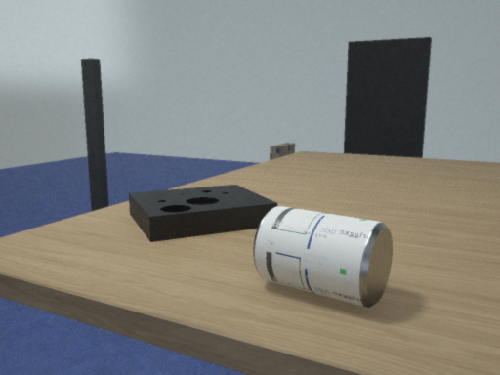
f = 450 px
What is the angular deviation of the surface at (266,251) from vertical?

7 degrees.

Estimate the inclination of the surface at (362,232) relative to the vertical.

61 degrees.

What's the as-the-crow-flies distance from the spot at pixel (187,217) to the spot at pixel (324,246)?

247 mm.

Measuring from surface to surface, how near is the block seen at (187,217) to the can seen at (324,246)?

146 mm.

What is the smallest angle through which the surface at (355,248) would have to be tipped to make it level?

54 degrees.

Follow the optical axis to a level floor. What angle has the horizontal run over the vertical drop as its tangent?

79 degrees.

